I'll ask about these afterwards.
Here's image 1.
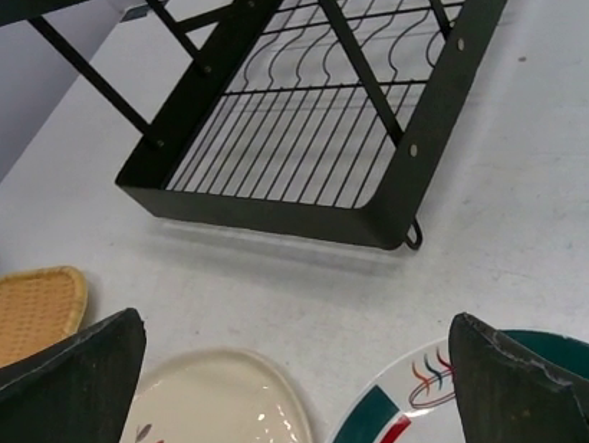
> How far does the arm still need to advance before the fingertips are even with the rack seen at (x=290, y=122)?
14.0 inches
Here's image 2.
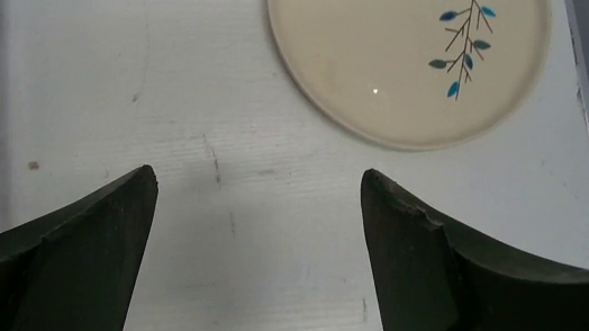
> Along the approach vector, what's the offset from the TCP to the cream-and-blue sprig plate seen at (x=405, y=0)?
7.4 inches
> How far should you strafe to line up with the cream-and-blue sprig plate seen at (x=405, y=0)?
3.8 inches to the right
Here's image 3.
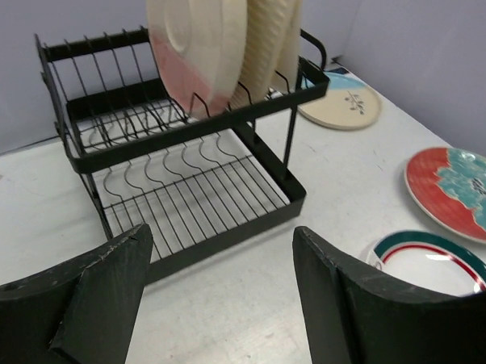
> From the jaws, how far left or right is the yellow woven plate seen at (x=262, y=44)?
1.2 inches to the right
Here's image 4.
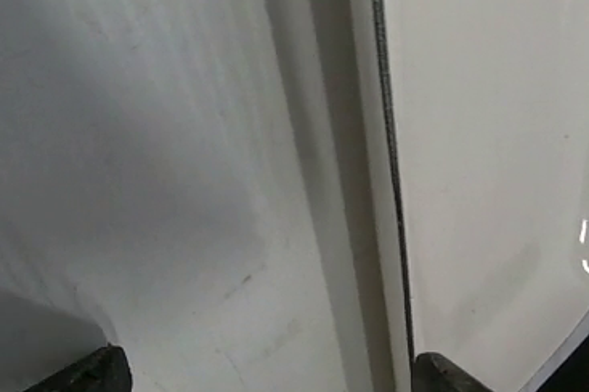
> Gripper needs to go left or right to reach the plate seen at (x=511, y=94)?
right
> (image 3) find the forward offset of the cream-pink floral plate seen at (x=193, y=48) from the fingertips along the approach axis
8.2 inches
